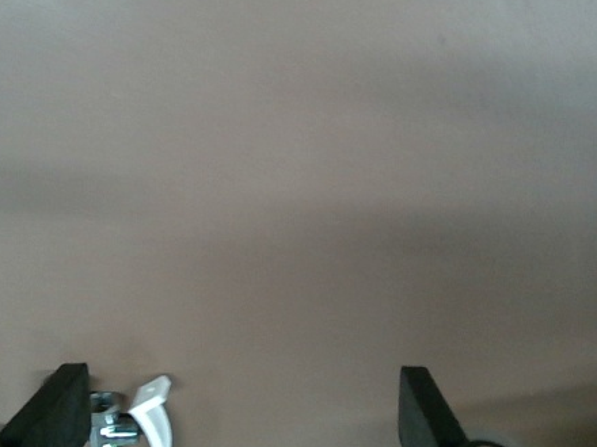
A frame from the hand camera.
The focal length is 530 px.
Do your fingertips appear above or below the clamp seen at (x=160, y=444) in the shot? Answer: above
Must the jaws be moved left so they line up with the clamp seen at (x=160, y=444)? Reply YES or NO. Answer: YES
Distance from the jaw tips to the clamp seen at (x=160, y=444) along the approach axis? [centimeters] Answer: 21.2 centimeters
